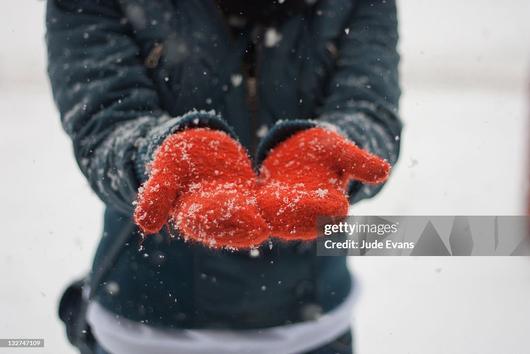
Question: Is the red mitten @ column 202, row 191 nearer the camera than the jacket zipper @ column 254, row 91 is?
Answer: yes

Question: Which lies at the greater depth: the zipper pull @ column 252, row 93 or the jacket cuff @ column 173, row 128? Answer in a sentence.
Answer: I think the zipper pull.

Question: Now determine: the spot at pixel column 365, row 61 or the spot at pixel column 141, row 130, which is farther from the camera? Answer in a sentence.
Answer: The farther one is the spot at pixel column 365, row 61.

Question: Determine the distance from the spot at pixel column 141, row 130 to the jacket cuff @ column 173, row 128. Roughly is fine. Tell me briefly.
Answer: Roughly 64 mm in a straight line.

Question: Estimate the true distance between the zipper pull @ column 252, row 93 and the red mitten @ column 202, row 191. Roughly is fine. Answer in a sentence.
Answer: I get 228 mm.

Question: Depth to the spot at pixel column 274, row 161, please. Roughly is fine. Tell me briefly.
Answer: Looks like 685 mm.

